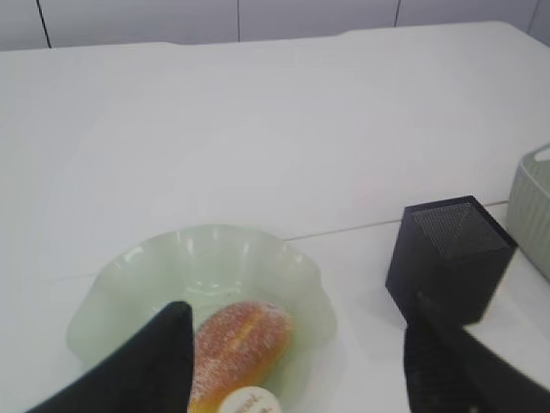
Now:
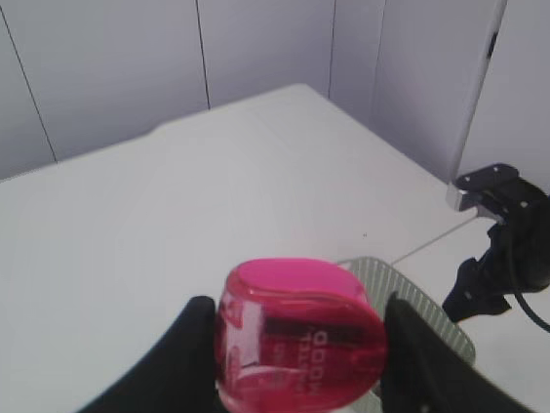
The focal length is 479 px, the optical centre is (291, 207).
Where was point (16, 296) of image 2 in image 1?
[200, 126]
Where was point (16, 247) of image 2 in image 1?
[203, 91]
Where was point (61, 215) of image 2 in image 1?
[247, 76]
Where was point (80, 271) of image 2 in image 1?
[261, 121]
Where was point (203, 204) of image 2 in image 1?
[388, 93]
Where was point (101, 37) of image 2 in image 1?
out of view
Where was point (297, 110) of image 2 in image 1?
[498, 36]
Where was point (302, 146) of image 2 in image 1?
[503, 66]
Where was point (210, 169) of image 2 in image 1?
[397, 67]
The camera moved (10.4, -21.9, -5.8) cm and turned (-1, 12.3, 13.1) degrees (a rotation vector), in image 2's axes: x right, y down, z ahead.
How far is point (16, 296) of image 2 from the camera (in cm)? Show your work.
Same point in image 1: (200, 126)
Lens distortion: small
Corrected for the turn = (200, 126) rotated by (1, -12.3, -13.1) degrees = (69, 148)
Disparity in y = 148 - 296 = -148 px
Pixels from centre = 148 - 207 = -59 px
Depth = (focal length × move down - pixels from centre × move ahead) / disparity = (479 × (-21.9) - (-59) × (-5.8)) / (-148) = (-10490.1 - 342.2) / (-148) = -10832.3 / (-148) = 73.2 cm
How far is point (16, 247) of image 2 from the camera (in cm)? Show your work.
Same point in image 1: (203, 91)
Lens distortion: small
Corrected for the turn = (203, 91) rotated by (1, -12.3, -13.1) degrees = (63, 111)
Disparity in y = 111 - 247 = -136 px
Pixels from centre = 111 - 207 = -96 px
Depth = (focal length × move down - pixels from centre × move ahead) / disparity = (479 × (-21.9) - (-96) × (-5.8)) / (-136) = (-10490.1 - 556.8) / (-136) = -11046.9 / (-136) = 81.2 cm
